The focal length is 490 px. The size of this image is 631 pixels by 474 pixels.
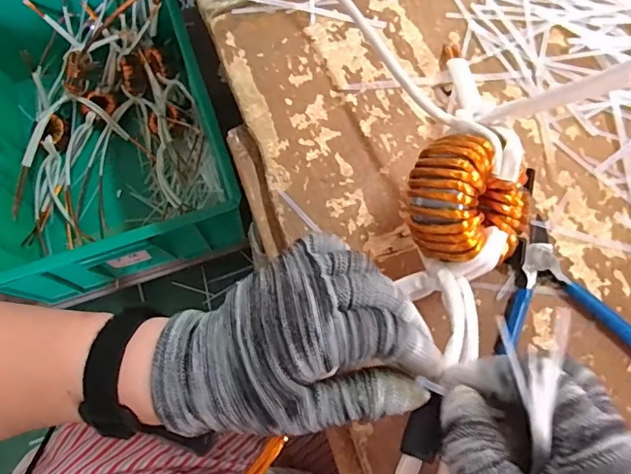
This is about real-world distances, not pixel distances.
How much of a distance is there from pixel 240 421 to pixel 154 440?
206 mm

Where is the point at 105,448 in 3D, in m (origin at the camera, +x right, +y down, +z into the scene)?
(-0.174, 0.172, 0.394)

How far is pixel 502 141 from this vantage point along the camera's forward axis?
11.34 inches

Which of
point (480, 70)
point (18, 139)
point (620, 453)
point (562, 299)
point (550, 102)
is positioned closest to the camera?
point (620, 453)

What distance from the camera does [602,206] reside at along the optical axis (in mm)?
367

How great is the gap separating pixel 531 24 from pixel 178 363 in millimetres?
364

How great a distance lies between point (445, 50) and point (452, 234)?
18.1cm

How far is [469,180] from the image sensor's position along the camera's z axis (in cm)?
27.9

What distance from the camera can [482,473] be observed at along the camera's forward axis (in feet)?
0.68

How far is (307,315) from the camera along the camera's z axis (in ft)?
0.72

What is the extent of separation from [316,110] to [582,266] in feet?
0.69

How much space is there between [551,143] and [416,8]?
14.9cm

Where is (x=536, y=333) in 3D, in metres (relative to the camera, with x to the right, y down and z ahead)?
(0.140, 0.060, 0.341)

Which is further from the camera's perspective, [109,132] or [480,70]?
[109,132]

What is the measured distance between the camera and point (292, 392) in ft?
0.74

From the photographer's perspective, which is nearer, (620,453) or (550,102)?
(620,453)

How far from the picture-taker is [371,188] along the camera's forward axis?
35.5 cm

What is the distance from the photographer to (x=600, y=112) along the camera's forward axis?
38.0cm

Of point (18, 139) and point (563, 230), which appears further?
point (18, 139)

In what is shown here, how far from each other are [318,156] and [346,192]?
3.5cm

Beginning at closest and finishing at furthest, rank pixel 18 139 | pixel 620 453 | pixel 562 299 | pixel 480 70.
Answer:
pixel 620 453, pixel 562 299, pixel 480 70, pixel 18 139

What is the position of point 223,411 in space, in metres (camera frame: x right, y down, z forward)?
(-0.045, 0.082, 0.235)

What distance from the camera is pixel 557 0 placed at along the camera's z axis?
0.40 m
